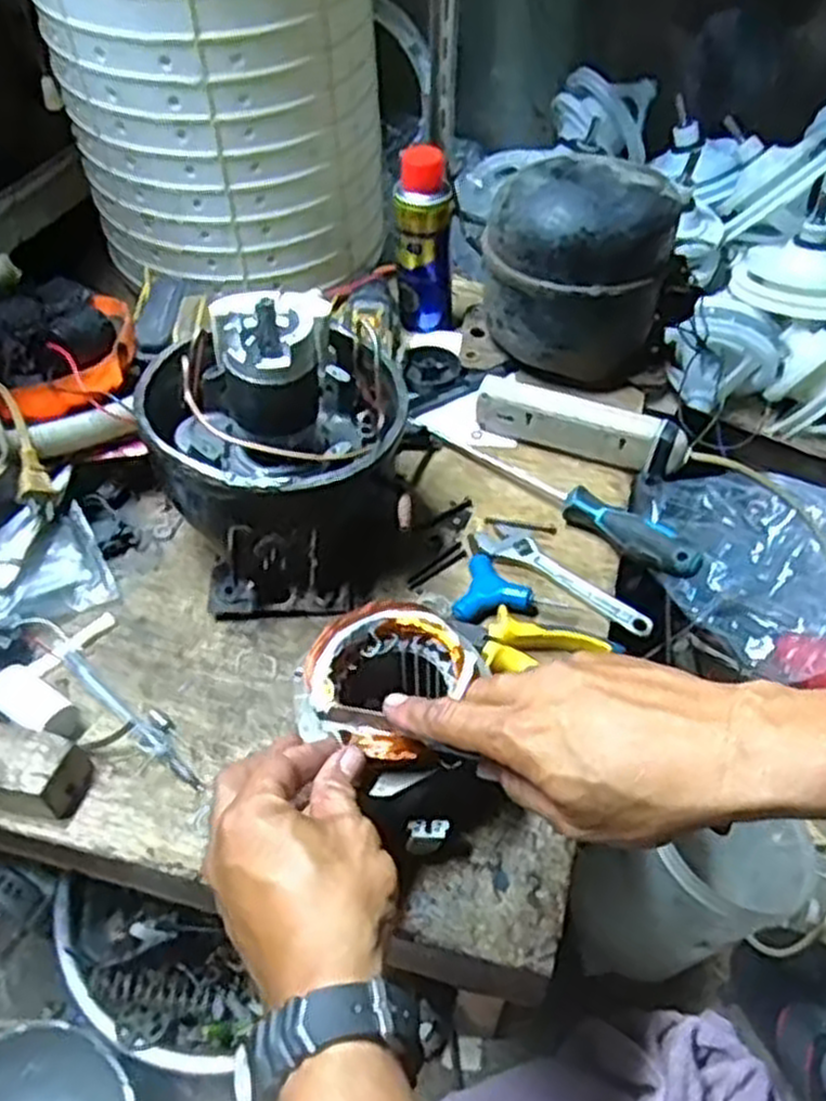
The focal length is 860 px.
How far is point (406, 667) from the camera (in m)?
0.456
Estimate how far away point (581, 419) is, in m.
0.692
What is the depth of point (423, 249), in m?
0.750
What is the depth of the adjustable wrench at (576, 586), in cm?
63.6
